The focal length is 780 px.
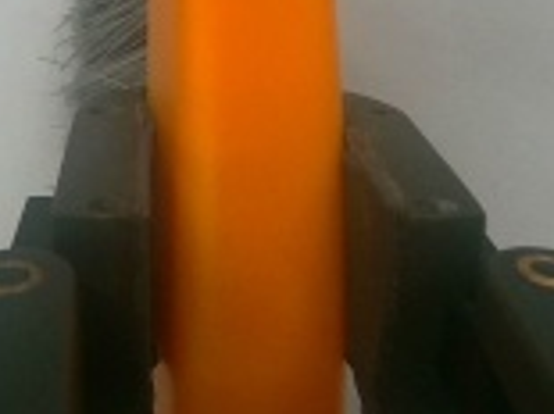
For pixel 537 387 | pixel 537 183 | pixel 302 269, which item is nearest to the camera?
pixel 537 387

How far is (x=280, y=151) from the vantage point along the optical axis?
0.087 meters

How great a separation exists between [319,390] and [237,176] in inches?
0.98

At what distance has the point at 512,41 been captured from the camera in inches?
6.06

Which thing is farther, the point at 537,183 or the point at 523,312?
the point at 537,183

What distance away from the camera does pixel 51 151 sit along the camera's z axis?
0.155 metres

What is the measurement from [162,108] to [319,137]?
0.062ft

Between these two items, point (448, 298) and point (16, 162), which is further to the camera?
point (16, 162)

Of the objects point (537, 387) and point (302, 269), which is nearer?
point (537, 387)

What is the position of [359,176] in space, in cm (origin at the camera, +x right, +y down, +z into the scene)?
(0.9, -0.3, 8.7)

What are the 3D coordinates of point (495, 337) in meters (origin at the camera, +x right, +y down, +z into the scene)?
(0.019, 0.011, 0.072)

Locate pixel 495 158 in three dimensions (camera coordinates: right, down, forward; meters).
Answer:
(0.040, -0.009, 0.149)

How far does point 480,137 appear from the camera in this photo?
0.493ft

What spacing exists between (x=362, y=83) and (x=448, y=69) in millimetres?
16

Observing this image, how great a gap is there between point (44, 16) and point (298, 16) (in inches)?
3.65

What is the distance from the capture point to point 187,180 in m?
0.086

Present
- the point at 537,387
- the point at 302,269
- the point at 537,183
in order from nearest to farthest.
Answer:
the point at 537,387 < the point at 302,269 < the point at 537,183

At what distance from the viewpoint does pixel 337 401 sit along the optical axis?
0.088 metres

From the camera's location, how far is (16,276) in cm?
7.2

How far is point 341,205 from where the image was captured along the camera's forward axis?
0.297 feet

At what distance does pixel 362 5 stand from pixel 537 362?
0.350 ft

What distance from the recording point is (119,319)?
2.97 inches
